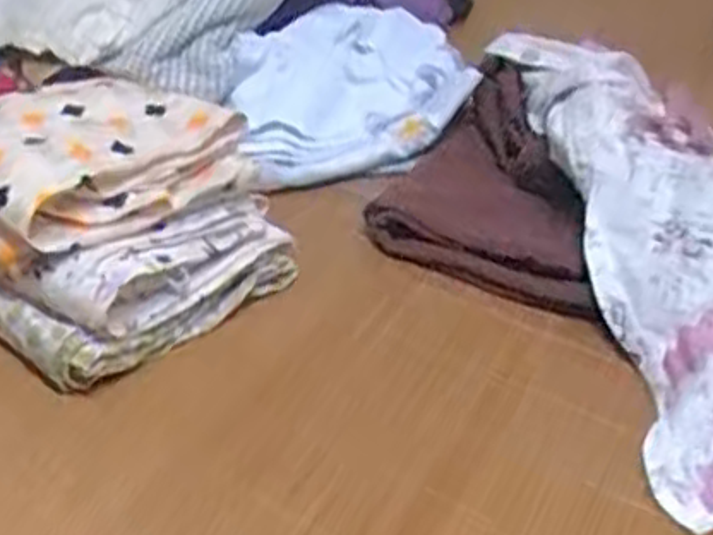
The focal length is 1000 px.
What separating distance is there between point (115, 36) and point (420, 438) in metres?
0.495

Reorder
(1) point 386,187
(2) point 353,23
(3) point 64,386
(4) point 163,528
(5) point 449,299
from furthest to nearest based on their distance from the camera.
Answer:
(2) point 353,23
(1) point 386,187
(5) point 449,299
(3) point 64,386
(4) point 163,528

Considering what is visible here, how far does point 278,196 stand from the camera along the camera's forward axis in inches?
33.77

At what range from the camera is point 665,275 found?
71.9cm

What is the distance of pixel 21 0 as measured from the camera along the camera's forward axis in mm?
996

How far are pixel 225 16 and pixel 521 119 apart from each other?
30.8cm

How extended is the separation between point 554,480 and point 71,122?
41.7 cm

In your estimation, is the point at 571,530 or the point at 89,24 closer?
the point at 571,530

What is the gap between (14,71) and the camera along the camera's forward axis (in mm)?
953

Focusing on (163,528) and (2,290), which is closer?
(163,528)

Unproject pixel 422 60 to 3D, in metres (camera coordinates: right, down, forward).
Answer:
(0.065, -0.205, 0.993)

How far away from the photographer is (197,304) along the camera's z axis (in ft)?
2.294

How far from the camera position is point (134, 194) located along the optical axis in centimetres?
67.3

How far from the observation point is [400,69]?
3.216ft

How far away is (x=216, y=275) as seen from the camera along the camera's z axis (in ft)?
2.310

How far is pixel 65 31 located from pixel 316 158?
0.286 m

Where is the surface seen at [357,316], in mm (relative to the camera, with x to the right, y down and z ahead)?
(1, 38, 779)

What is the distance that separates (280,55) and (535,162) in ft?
0.880

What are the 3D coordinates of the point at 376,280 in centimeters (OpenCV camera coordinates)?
(1.6, 1.0, 81.0)

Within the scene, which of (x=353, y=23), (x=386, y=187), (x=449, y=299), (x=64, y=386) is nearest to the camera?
(x=64, y=386)

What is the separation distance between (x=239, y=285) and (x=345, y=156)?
230 mm

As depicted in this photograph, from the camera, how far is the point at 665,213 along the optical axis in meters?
0.749

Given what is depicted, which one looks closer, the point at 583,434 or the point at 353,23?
the point at 583,434
